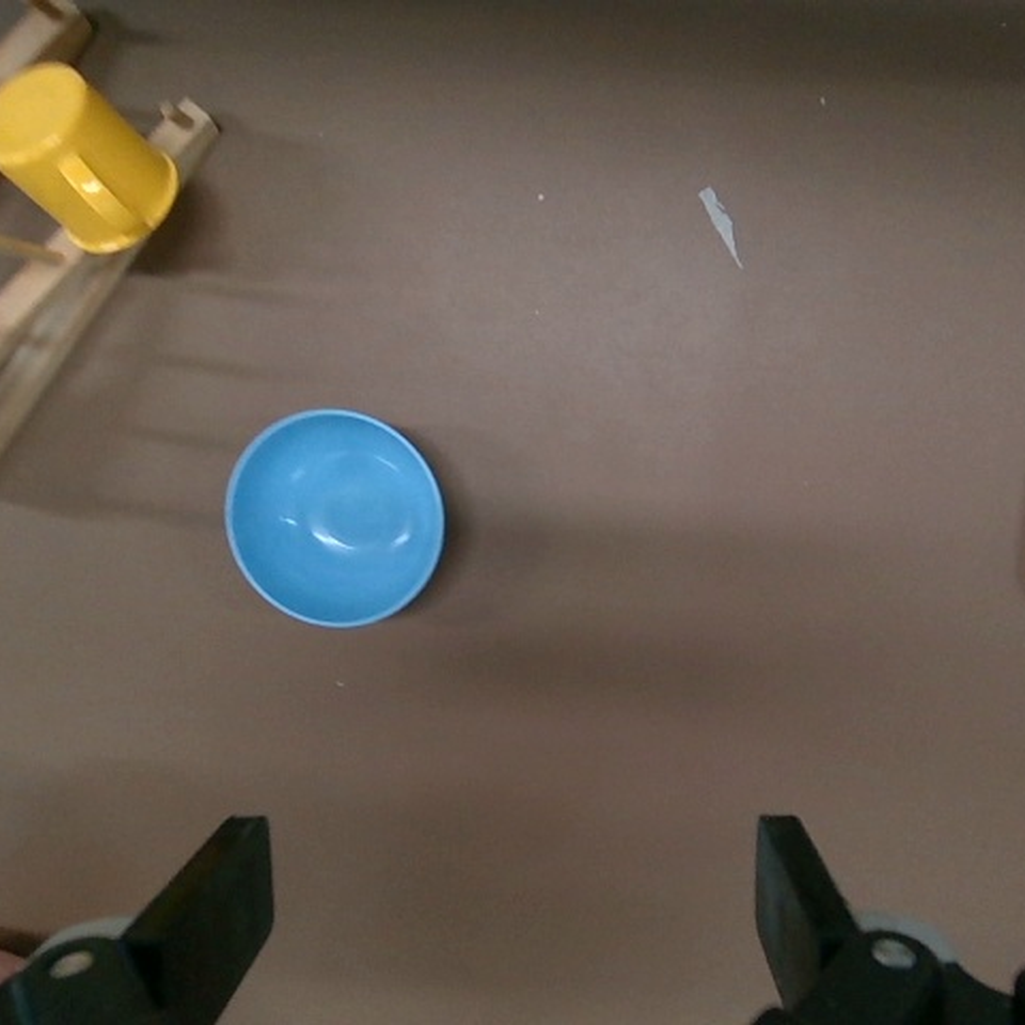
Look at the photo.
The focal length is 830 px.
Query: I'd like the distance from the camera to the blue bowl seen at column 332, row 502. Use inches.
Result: The blue bowl seen at column 332, row 502 sits about 21.3 in away.
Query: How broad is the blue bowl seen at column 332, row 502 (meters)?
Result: Best guess: 0.133 m.
